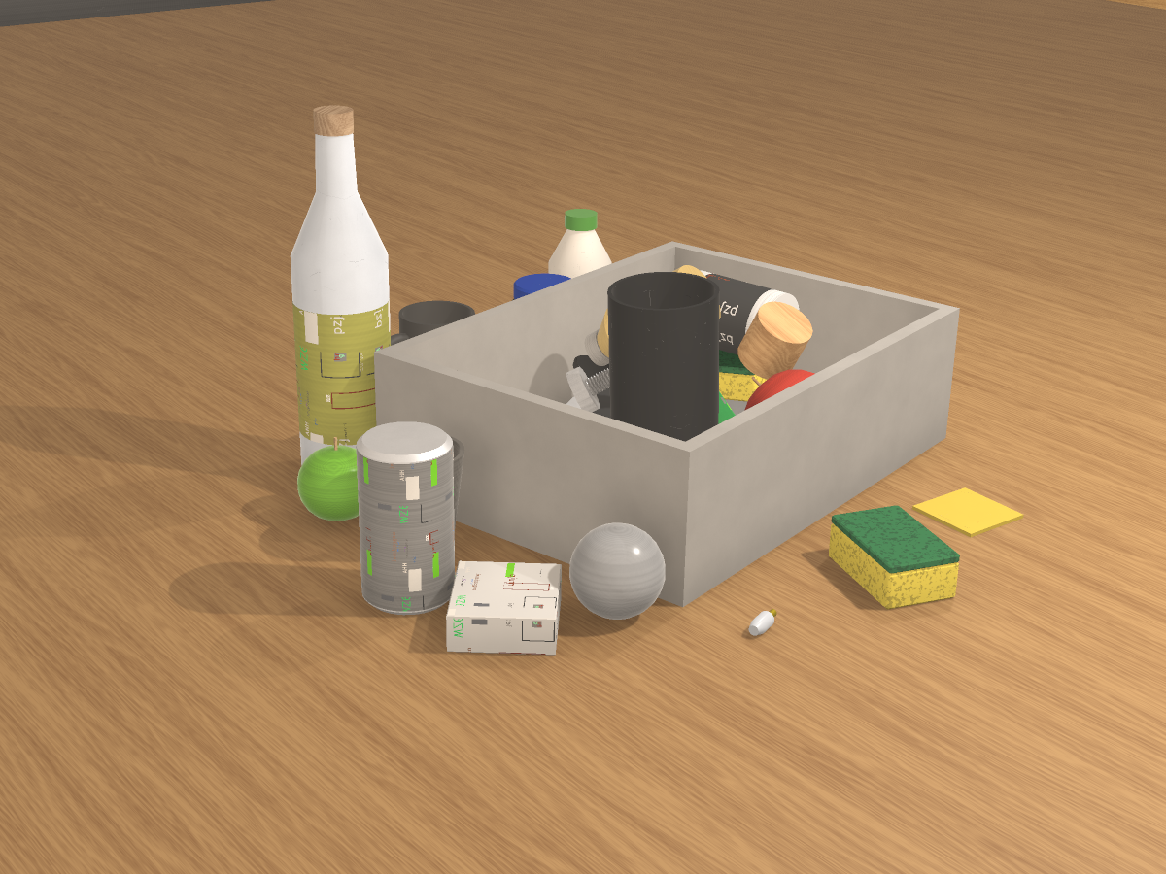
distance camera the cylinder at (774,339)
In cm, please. Roughly 136cm.
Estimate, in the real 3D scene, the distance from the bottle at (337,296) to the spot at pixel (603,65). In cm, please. ~183cm
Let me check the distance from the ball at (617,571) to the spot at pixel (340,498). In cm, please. roughly 26cm
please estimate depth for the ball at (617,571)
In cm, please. Somewhere near 115cm.
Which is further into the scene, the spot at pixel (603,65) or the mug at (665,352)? The spot at pixel (603,65) is the more distant one.
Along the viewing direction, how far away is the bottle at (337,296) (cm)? The bottle at (337,296) sits about 131cm away.
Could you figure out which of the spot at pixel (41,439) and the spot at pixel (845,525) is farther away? The spot at pixel (41,439), it's more distant.
